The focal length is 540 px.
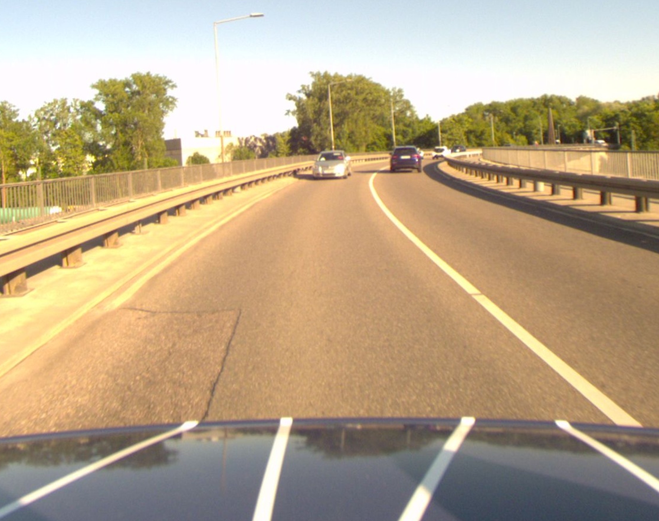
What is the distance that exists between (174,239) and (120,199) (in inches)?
249

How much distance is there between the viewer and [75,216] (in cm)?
1249

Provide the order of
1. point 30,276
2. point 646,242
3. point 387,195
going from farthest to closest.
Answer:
1. point 387,195
2. point 646,242
3. point 30,276

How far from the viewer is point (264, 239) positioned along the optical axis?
983cm

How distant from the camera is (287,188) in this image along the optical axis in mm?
21434

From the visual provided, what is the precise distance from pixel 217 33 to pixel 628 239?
23095mm

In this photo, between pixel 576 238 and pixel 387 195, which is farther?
pixel 387 195

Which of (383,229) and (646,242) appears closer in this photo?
(646,242)

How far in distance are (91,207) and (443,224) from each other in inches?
339

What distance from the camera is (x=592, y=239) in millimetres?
9485

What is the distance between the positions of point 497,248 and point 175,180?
14.2m

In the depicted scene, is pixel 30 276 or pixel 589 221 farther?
pixel 589 221

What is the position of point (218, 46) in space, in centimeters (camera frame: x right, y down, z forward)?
(-585, -1113, 2641)

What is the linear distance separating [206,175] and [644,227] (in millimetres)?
17815

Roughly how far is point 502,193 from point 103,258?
1284 centimetres

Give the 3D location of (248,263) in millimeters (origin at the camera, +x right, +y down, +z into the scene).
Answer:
(-1206, 35, 7994)

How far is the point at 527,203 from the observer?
14255 millimetres

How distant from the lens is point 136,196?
1620cm

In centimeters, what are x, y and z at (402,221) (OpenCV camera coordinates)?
(151, -85, 1167)

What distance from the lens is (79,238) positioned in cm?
621

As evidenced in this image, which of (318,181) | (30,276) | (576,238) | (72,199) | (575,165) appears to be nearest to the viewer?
(30,276)

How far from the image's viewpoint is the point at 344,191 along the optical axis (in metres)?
19.8

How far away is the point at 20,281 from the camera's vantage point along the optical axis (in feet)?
16.4
